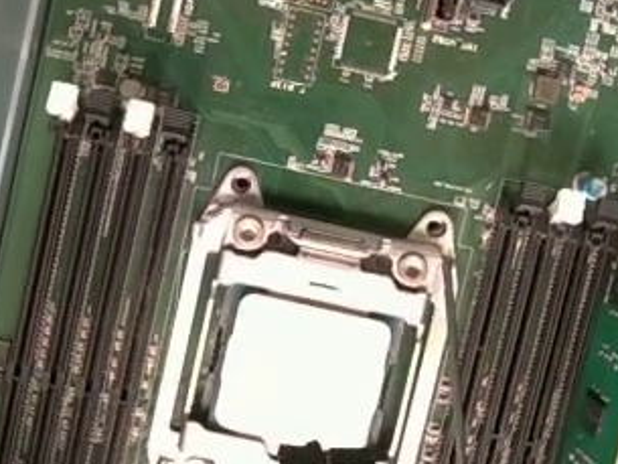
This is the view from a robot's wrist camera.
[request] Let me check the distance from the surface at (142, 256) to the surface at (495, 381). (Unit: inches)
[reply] It's about 4.1 in.
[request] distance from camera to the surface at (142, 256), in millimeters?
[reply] The depth is 224 mm.
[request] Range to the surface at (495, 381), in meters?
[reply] Looks like 0.231 m.
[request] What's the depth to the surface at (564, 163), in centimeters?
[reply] Roughly 22.7 cm.
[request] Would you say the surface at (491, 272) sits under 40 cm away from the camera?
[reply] yep
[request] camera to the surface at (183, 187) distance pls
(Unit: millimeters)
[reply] Somewhere near 223 mm.
